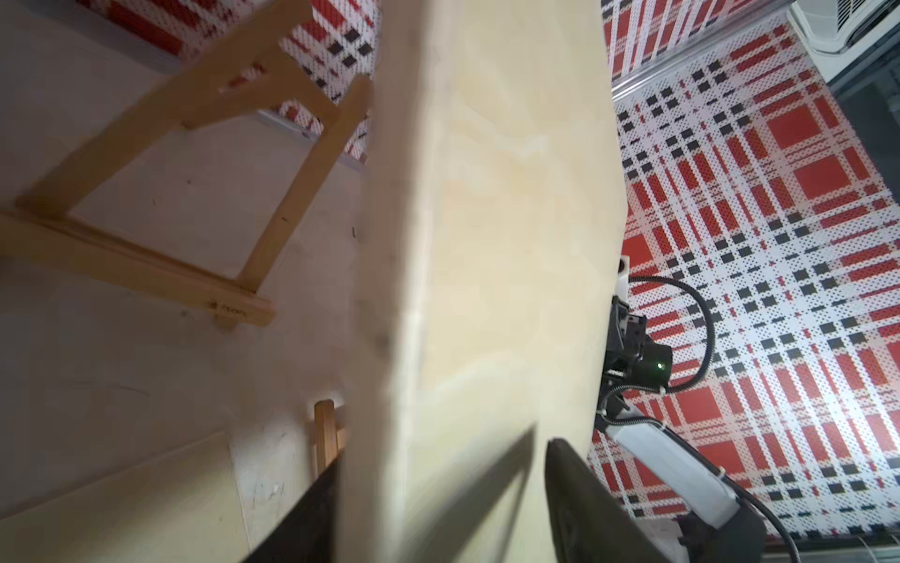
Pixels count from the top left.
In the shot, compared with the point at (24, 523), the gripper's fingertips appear higher.
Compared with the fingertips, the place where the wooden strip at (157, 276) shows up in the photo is higher.
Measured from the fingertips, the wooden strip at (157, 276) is 29 cm away.
